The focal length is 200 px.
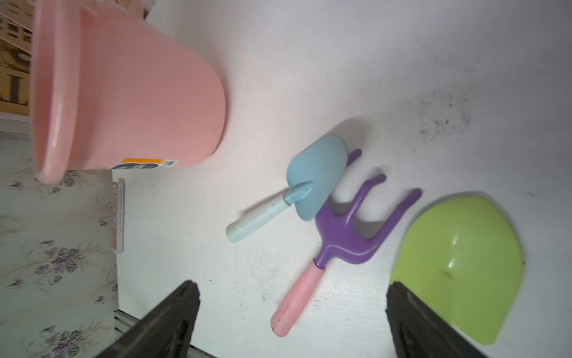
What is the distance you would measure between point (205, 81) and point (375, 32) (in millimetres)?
214

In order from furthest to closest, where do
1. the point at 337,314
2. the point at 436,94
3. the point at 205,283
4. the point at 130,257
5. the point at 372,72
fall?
1. the point at 130,257
2. the point at 205,283
3. the point at 337,314
4. the point at 372,72
5. the point at 436,94

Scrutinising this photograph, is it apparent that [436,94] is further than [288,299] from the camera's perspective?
No

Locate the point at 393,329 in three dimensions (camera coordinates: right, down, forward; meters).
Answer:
(0.045, 0.060, 0.085)

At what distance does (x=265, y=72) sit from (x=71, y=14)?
183 millimetres

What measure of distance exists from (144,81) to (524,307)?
1.218 feet

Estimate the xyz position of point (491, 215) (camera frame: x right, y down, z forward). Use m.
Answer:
(0.148, 0.025, 0.146)

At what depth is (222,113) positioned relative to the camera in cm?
30.2

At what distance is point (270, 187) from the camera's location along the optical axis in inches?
10.67

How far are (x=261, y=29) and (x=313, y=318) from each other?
0.356 metres

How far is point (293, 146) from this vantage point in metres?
0.250

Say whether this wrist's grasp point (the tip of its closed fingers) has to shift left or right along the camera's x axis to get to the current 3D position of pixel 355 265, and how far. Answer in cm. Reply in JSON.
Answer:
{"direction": "right", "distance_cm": 6.9}

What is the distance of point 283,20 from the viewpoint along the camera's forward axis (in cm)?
25.9

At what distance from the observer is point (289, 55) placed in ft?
0.829

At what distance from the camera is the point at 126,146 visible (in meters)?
0.224

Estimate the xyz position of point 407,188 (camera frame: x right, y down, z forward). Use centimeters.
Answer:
(10.8, 0.9, 18.0)

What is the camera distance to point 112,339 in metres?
0.620

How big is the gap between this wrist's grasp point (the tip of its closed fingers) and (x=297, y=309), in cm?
15.4

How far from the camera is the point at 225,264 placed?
324 millimetres

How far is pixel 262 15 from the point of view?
0.916 feet

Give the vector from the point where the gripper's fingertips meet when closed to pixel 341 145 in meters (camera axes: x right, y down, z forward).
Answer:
(0.048, -0.078, 0.089)

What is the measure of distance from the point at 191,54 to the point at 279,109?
0.141 meters

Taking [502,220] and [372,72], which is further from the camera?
[372,72]

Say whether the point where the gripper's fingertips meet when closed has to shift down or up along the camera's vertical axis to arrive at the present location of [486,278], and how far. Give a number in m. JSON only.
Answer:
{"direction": "down", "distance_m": 0.019}

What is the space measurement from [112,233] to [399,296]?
86.2 centimetres

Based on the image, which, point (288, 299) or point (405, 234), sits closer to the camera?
point (405, 234)

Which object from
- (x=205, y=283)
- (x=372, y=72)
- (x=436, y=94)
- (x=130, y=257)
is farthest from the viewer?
(x=130, y=257)
